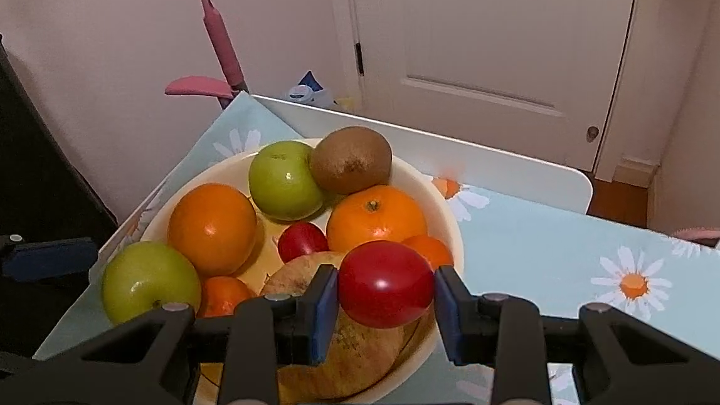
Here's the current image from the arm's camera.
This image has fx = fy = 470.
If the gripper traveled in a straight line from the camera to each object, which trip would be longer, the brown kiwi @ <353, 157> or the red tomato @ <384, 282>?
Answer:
The brown kiwi
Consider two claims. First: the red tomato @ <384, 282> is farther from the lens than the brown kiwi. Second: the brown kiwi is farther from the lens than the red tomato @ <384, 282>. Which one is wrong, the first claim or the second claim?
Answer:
The first claim
